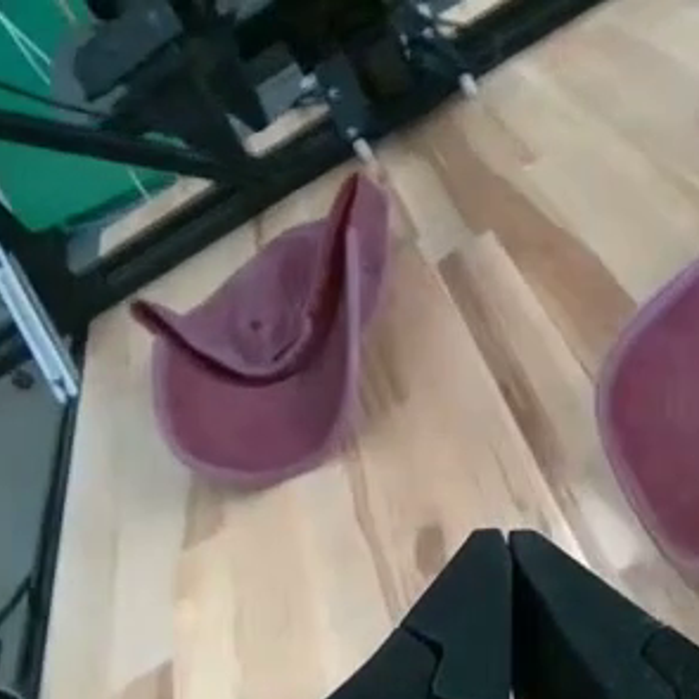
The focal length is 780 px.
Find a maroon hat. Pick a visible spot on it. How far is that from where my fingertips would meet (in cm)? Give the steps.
Where the fingertips would meet: at (520, 560), depth ≈ 10.9 cm
Maroon hat: at (257, 356), depth ≈ 54.3 cm
Forward = object depth − fingertip depth = 54.3 − 10.9 = 43.4 cm
Right of the fingertips ≈ -14.2 cm
Down from the fingertips ≈ -6.9 cm
Straight-line distance = √(forward² + right² + down²) = √(43.4² + (-14.2)² + (-6.9)²) = 46.2 cm
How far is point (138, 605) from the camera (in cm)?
44.9
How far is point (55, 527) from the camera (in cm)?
54.0
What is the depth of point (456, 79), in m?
0.67
